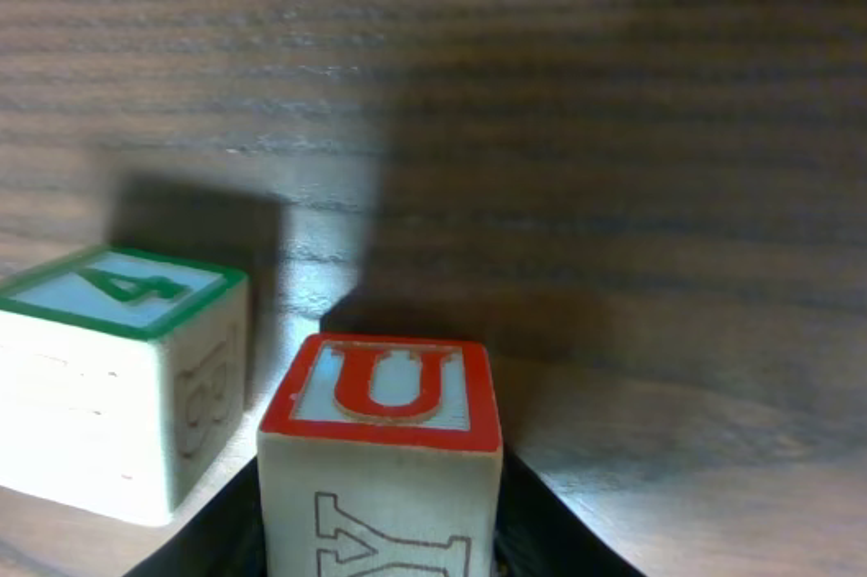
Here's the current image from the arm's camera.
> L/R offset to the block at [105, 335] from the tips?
Left: 3.7 cm.
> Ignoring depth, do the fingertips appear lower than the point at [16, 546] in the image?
No.
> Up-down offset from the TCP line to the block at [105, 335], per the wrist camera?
Up: 3.6 cm.
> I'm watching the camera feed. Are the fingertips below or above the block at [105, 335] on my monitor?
Below.
